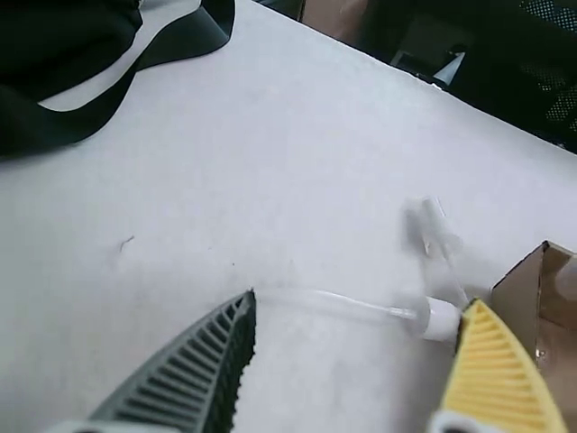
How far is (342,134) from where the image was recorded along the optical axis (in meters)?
0.262

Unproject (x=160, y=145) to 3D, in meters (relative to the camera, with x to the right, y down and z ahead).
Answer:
(-0.065, -0.036, 0.222)

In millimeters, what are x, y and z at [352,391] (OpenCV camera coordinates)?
(30, 76, 174)

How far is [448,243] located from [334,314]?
0.238 ft

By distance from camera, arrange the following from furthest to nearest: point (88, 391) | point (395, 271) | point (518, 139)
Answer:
1. point (518, 139)
2. point (395, 271)
3. point (88, 391)

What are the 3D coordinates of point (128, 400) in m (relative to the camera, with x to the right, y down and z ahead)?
(-0.029, 0.036, 0.079)

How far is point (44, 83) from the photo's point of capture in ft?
0.718

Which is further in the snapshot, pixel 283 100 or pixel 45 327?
pixel 283 100

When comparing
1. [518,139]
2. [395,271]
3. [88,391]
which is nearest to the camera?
[88,391]

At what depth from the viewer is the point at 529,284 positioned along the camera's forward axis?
0.184 m

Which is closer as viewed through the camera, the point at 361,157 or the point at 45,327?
the point at 45,327

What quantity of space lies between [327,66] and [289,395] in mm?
225

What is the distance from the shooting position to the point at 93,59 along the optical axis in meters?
0.237

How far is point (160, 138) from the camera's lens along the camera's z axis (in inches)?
8.83

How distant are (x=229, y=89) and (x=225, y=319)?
187mm

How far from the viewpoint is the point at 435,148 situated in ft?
0.907

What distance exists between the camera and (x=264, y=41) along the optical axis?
0.296 meters

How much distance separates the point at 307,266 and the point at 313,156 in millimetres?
74

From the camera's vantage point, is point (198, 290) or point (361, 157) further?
point (361, 157)

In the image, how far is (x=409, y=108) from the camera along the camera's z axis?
0.965 feet

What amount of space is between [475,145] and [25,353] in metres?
0.287

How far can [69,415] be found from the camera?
0.476ft
